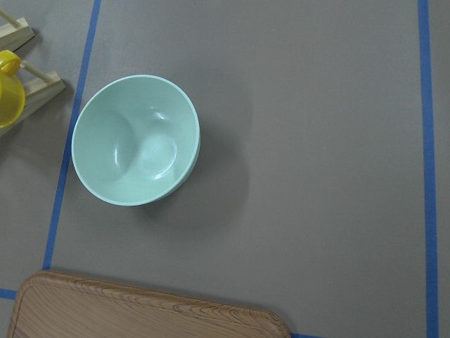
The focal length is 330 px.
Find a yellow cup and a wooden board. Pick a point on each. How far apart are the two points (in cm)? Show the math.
Yellow cup: pixel (11, 88), depth ~ 34.9 cm
Wooden board: pixel (61, 305), depth ~ 34.6 cm
Difference across the image ~ 23.8 cm
Depth difference = 34.9 - 34.6 = 0.3 cm
Total distance = sqrt(difference across the image**2 + depth difference**2) = sqrt(23.8**2 + 0.3**2) = 23.8 cm
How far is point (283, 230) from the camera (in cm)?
33.3
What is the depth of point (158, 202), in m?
0.363
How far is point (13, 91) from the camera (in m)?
0.352
